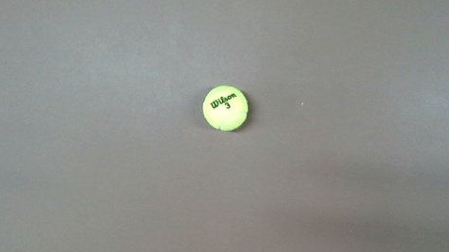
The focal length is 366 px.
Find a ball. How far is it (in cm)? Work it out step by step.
Pixel: (226, 108)
Opposite edges: (202, 108), (249, 108)
Size in the image = 249 − 202 = 47 px
True size ≈ 6.9 cm
Depth = focal length × true size / size in the image = 366 × 6.9 / 47 = 53.7 cm
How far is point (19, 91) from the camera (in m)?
0.609
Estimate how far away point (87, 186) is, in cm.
63.1
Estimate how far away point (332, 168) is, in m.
0.609
